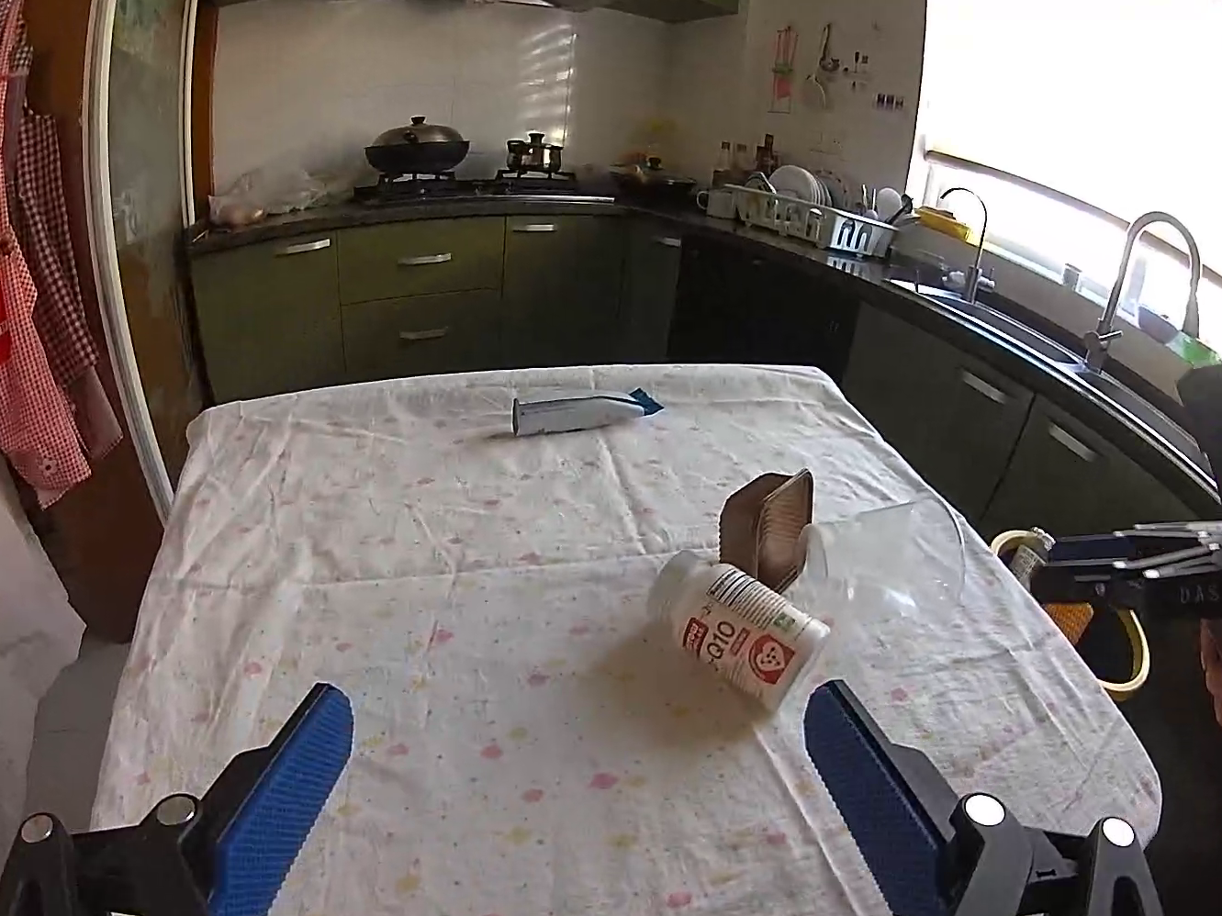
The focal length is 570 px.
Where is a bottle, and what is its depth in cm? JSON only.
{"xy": [722, 618], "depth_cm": 24.2}
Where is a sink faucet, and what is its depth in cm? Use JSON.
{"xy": [971, 277], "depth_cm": 98.5}
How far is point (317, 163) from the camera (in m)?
1.41
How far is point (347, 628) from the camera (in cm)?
26.9
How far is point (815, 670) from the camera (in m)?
0.27
